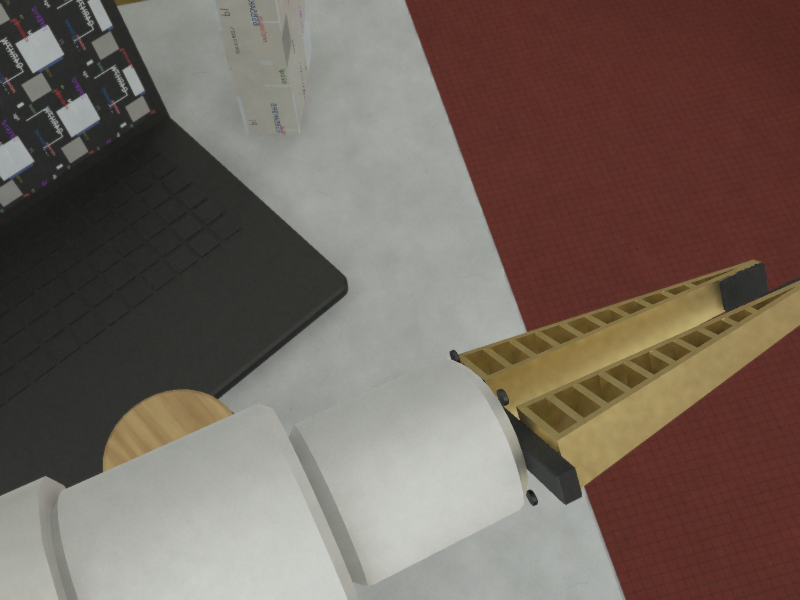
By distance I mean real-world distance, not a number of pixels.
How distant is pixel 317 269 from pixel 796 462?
2.944 ft

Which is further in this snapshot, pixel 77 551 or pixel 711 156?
pixel 711 156

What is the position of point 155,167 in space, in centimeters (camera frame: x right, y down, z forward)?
(-17.9, -9.7, 63.9)

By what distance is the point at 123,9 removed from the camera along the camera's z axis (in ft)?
2.437

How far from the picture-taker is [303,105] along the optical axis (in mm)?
680

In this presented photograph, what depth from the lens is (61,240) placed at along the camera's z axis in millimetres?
608

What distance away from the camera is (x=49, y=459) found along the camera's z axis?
1.734ft

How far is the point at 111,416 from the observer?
54.2 cm

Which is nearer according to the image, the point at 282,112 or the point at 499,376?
the point at 499,376

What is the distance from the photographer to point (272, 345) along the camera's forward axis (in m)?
0.565

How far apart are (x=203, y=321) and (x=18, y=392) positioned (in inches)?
4.81

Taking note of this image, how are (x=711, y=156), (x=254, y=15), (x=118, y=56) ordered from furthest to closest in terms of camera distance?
(x=711, y=156) > (x=118, y=56) > (x=254, y=15)

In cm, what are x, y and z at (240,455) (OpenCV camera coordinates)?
(-4.2, 4.1, 23.0)

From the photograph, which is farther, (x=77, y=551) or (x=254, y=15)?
(x=254, y=15)

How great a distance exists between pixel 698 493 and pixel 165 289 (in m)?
0.869

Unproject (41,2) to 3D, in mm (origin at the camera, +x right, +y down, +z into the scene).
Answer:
(-229, -190, 558)

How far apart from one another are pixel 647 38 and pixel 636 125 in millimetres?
216

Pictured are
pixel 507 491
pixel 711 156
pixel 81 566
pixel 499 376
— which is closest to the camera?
pixel 81 566

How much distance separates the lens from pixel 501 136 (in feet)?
4.966

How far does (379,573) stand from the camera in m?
0.243

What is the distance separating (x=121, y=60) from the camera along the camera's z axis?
0.616 metres

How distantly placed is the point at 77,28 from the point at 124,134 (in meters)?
0.088

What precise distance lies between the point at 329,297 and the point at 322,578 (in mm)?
367
